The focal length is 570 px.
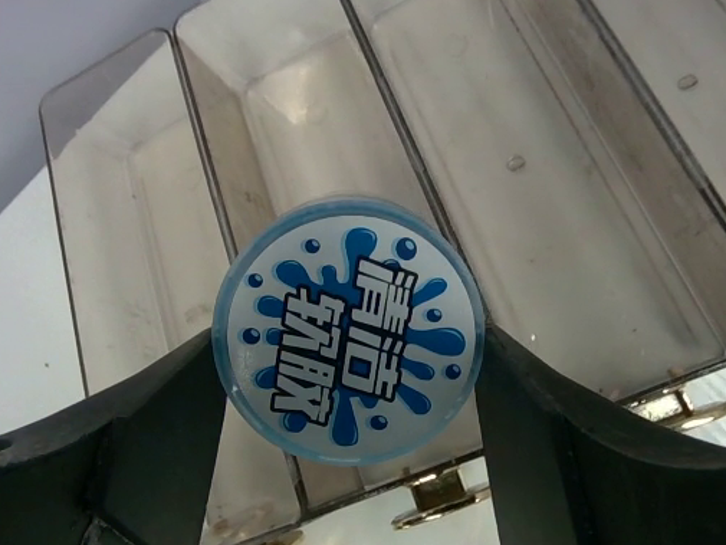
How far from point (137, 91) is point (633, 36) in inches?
9.62

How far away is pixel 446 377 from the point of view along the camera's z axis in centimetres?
13.4

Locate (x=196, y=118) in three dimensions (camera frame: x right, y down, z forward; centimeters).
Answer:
(-7.2, -6.7, 24.6)

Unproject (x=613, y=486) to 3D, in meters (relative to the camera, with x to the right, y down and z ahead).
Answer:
(0.028, 0.024, 0.062)

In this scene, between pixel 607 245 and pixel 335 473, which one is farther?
pixel 607 245

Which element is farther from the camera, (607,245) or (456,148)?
(456,148)

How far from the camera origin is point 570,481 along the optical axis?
7.6cm

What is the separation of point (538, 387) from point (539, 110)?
0.19 metres

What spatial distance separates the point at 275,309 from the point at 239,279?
0.42 inches

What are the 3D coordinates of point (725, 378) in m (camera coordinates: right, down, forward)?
(0.136, 0.040, 0.209)

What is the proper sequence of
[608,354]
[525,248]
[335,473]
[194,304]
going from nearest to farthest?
[335,473] < [608,354] < [525,248] < [194,304]

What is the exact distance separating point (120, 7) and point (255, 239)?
28.3 cm

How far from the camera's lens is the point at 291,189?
0.29 metres

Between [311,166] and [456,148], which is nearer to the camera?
[456,148]

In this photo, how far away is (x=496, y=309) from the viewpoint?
24.3 centimetres

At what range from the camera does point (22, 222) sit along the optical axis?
350 millimetres

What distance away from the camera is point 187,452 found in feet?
0.36

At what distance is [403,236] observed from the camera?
0.13 m

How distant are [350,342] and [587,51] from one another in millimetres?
161

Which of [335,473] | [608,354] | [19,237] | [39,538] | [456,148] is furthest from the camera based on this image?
[19,237]

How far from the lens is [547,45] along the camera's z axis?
10.33 inches

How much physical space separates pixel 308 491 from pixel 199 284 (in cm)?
13.8

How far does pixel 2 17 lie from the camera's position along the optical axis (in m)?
0.30
